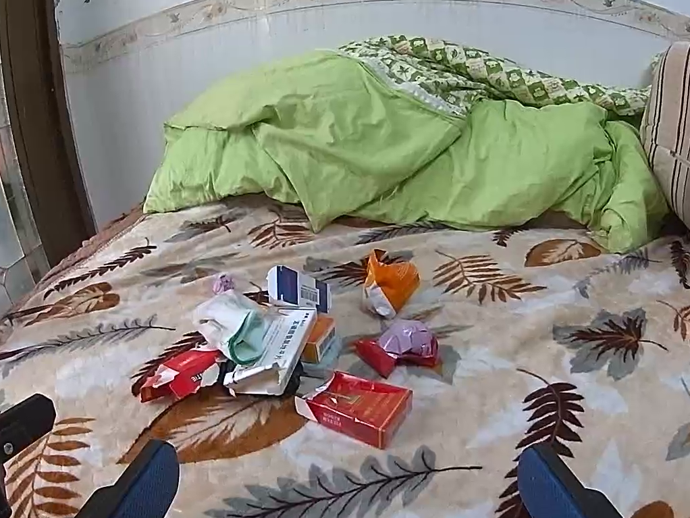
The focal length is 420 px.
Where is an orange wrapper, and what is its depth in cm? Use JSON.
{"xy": [389, 278], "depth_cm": 46.9}
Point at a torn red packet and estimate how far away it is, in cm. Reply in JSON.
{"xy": [179, 373], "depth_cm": 34.1}
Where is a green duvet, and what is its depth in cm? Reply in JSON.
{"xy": [402, 146], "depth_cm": 70.6}
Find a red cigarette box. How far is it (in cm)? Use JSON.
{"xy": [363, 406], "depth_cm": 34.2}
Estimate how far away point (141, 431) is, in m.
0.34
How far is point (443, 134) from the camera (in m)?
0.70
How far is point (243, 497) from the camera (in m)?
0.28
